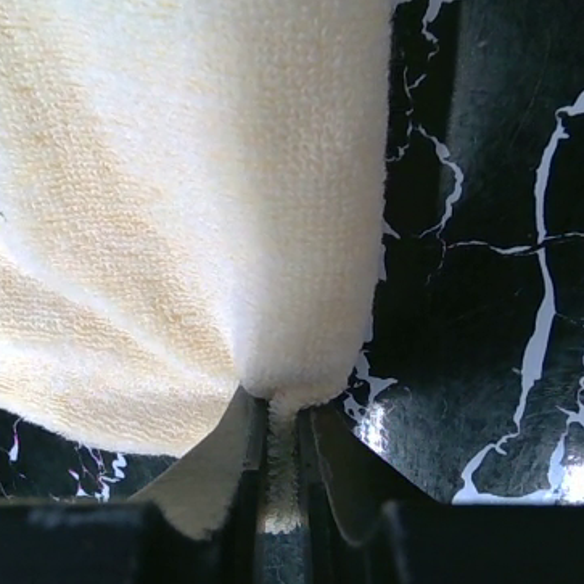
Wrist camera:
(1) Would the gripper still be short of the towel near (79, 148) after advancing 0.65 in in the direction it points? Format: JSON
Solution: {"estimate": true}
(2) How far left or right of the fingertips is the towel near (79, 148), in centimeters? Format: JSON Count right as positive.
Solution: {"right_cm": -4.3}
